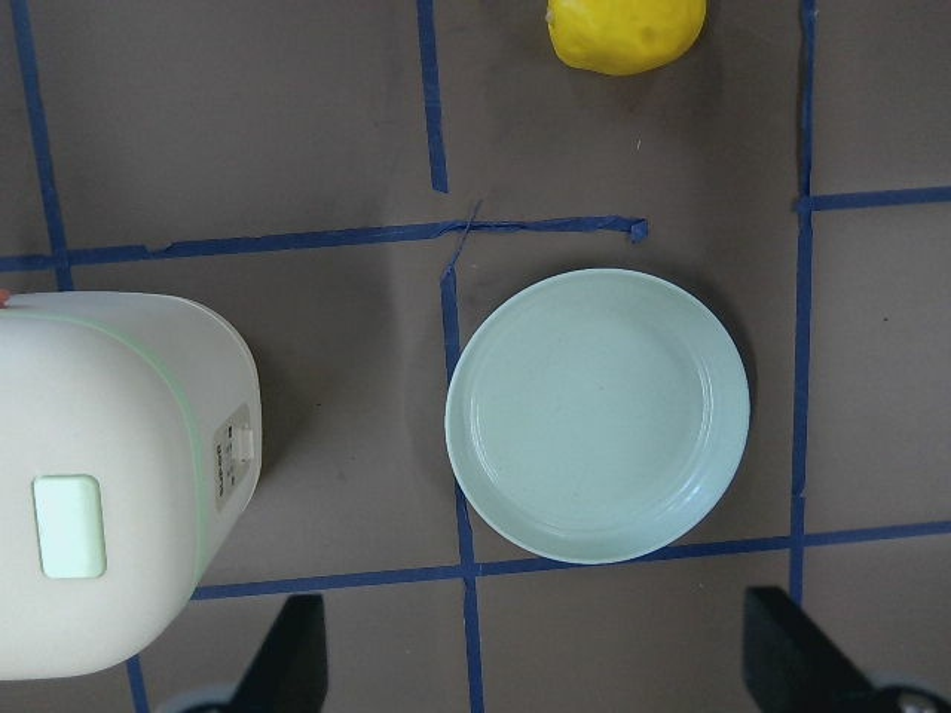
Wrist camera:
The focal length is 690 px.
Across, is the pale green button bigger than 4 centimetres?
nope
